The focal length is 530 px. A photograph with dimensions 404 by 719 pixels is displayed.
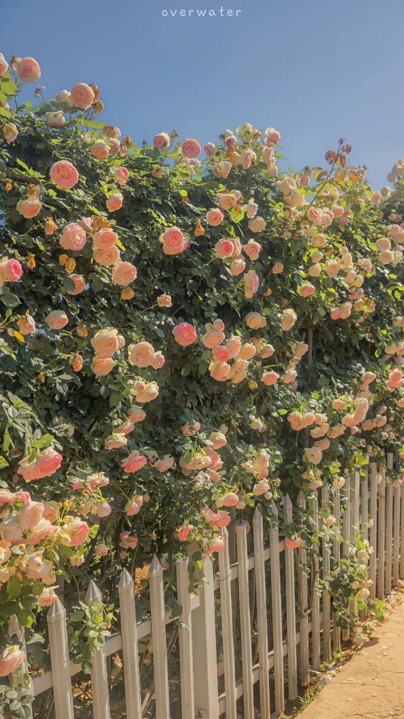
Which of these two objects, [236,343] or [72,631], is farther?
[236,343]

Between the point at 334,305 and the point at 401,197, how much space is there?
178 cm

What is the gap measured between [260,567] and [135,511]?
95 centimetres

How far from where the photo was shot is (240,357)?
227 centimetres

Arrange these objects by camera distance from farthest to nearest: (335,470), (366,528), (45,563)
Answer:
(366,528), (335,470), (45,563)

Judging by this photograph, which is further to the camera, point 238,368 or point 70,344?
point 238,368

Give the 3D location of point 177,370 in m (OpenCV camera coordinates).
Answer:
(-0.10, 0.05, 2.19)

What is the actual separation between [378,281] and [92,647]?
2.92 metres

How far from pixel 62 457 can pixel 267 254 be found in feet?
4.82

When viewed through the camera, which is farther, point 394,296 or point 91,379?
point 394,296

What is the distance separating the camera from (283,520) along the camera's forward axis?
8.83 ft

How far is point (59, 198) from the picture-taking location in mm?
1743

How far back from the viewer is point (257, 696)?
2771 mm

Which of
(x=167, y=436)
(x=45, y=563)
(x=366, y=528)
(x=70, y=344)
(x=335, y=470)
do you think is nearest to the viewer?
(x=45, y=563)

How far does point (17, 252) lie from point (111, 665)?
1.63 metres

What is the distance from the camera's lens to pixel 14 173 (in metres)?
1.67

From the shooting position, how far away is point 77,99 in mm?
1832

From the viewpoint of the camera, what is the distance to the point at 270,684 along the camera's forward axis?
2.98 m

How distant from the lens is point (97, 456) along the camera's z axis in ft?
5.70

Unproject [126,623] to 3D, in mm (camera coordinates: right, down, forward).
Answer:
(-243, 849, 1707)

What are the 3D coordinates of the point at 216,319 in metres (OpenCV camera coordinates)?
(0.06, -0.17, 2.30)

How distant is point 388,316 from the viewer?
12.0 feet

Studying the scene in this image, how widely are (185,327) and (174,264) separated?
1.22 feet
